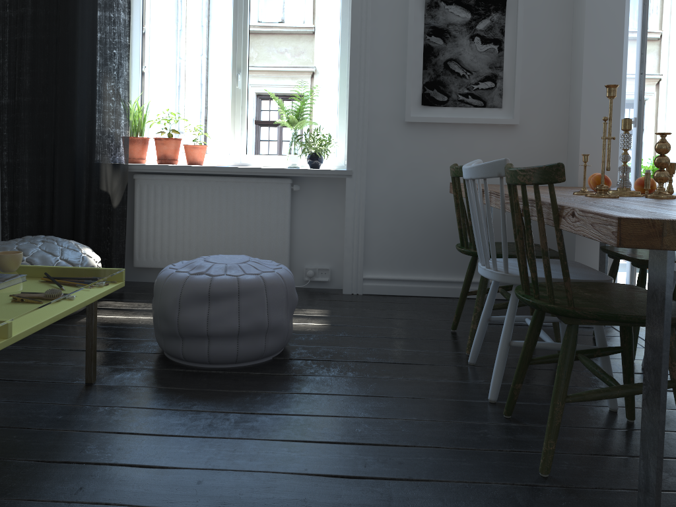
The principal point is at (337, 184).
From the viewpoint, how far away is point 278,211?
365 cm

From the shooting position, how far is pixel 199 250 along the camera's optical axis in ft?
12.1

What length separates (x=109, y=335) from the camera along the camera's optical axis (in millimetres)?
2642

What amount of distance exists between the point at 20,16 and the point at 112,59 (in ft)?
1.99

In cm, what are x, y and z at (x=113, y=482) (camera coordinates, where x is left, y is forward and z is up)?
(56, 145, -74)

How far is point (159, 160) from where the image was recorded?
383cm

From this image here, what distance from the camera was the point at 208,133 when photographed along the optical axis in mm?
4121

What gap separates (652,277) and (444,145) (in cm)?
230

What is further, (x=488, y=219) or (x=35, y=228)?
(x=35, y=228)

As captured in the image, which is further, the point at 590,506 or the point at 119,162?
the point at 119,162

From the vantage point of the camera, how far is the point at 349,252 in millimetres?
3594

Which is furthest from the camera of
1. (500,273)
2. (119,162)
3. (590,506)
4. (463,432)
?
(119,162)

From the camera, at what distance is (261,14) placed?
13.4 ft

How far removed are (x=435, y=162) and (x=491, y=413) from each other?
189 cm

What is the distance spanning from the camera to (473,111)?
11.7 ft

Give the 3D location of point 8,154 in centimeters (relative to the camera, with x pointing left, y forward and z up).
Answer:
(201, 355, 18)

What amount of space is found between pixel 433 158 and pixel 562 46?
1027mm

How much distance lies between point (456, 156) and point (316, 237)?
1021 millimetres

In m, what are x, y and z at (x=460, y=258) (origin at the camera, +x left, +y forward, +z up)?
(-0.76, 3.60, -0.46)

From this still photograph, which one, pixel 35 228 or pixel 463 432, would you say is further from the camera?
pixel 35 228

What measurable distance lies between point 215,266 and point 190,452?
34.0 inches

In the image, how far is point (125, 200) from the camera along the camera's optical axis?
3549mm

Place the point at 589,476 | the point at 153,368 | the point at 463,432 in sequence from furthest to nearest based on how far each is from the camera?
the point at 153,368
the point at 463,432
the point at 589,476
